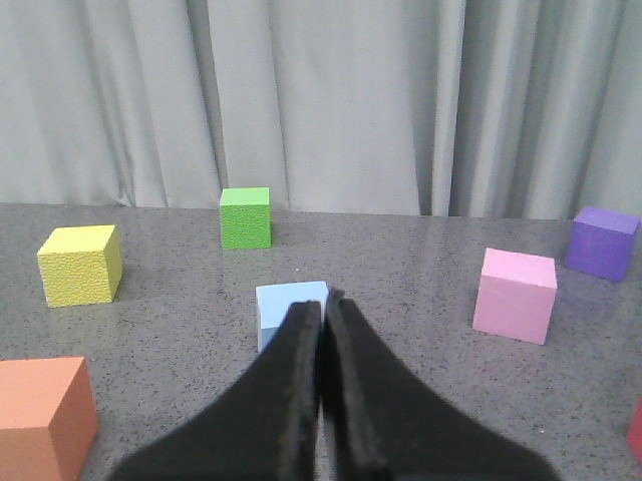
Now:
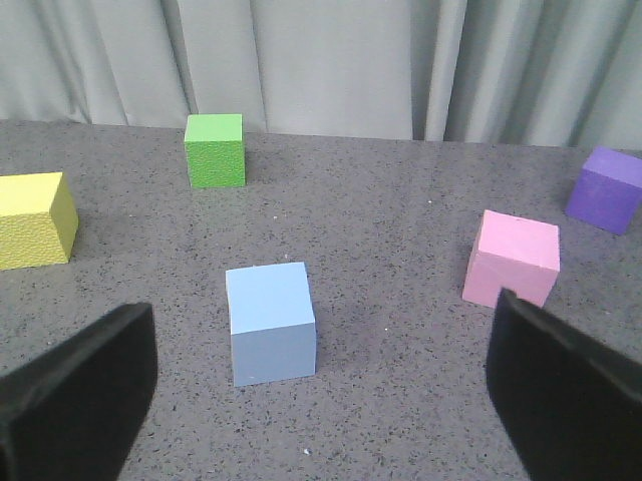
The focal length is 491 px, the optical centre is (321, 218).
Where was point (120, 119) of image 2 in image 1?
[161, 202]
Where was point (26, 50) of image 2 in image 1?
[89, 143]
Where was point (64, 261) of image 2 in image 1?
[109, 300]
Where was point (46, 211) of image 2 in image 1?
[101, 250]
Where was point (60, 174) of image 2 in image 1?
[113, 227]
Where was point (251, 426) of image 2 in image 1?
hidden
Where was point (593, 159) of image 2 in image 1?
[583, 215]
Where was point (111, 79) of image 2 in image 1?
[157, 167]
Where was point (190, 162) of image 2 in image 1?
[222, 224]
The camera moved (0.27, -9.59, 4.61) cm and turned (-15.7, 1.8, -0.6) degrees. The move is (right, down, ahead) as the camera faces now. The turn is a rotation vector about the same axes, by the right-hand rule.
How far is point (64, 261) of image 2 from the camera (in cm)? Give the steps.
Same point in image 1: (109, 300)
Lens distortion: small
Without the rotation = (109, 300) rotated by (15.7, -1.8, 0.6) degrees = (92, 162)
Shift in y = 162 - 261 = -99 px
Pixels from centre = 162 - 218 = -56 px
Depth = (focal length * move down - pixels from centre * move ahead) / shift = (491 * (-9.59) - (-56) * 4.61) / (-99) = (-4708.69 - (-258.16)) / (-99) = -4450.53 / (-99) = 45.0 cm
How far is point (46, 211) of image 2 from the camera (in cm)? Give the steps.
Same point in image 1: (101, 250)
Lens distortion: small
Without the rotation = (101, 250) rotated by (15.7, -1.8, 0.6) degrees = (78, 111)
Shift in y = 111 - 211 = -100 px
Pixels from centre = 111 - 218 = -107 px
Depth = (focal length * move down - pixels from centre * move ahead) / shift = (491 * (-9.59) - (-107) * 4.61) / (-100) = (-4708.69 - (-493.27)) / (-100) = -4215.42 / (-100) = 42.2 cm
